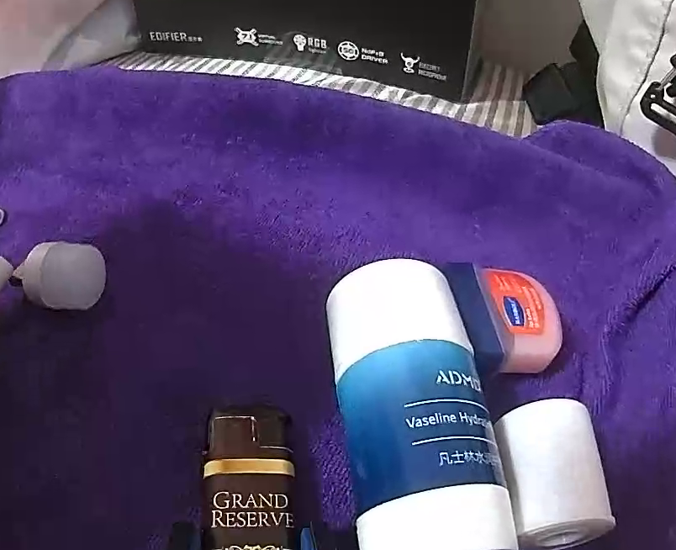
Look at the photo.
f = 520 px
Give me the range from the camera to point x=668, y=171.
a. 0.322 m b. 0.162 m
b
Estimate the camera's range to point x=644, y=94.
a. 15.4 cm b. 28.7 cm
a
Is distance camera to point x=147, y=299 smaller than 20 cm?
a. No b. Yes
b
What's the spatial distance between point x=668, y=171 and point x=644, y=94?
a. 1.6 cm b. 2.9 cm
b
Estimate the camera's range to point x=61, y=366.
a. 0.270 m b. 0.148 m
b
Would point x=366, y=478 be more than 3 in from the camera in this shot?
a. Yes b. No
a
